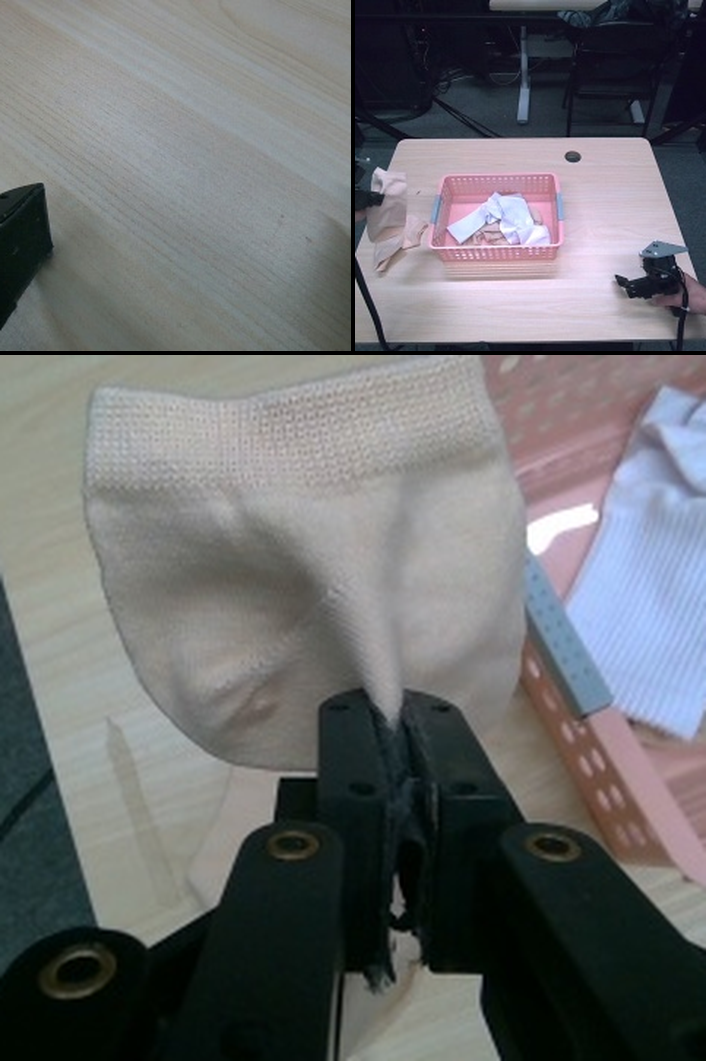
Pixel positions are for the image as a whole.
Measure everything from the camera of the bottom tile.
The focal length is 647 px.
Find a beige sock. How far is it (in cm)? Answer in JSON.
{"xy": [293, 580], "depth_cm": 11.4}
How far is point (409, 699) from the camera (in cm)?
12.1
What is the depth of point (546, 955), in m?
0.060
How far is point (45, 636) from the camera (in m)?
0.309
